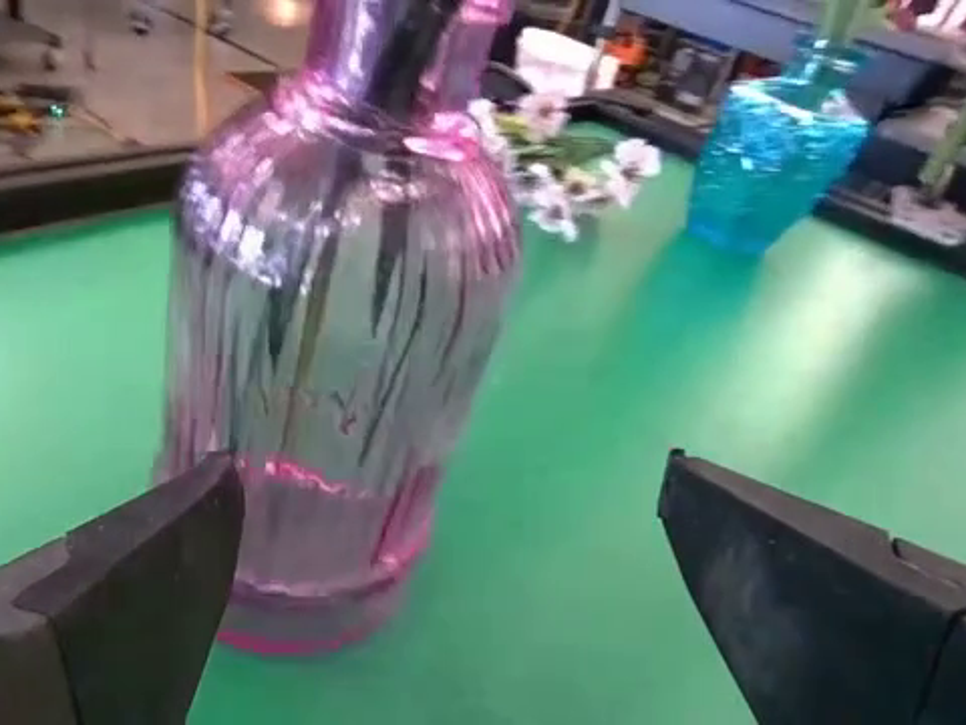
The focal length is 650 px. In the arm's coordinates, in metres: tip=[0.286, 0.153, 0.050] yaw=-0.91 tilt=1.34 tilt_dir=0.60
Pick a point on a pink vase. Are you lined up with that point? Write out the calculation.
Pink vase: pixel (335, 321)
Spot straight below the gripper: (382, 671)
Gap right in the picture: about -0.026 m
Gap up in the picture: about 0.012 m
Picture right, in the arm's axes = (cos(yaw), sin(yaw)) = (cos(-0.91), sin(-0.91)) = (0.614, -0.790)
Picture up, in the arm's axes = (-sin(yaw), cos(yaw)) = (0.790, 0.614)
Move = gap right * picture right + gap up * picture up = -0.026 * (0.614, -0.790) + 0.012 * (0.790, 0.614) = (-0.006, 0.028) m
Goal = tip + move = (0.286, 0.153) + (-0.006, 0.028) = (0.280, 0.181) m
Distance to move = sqrt((-0.006)^2 + 0.028^2) = 0.029 m
Lined up (within 0.02 m)? 0.029 >= 0.02, so no
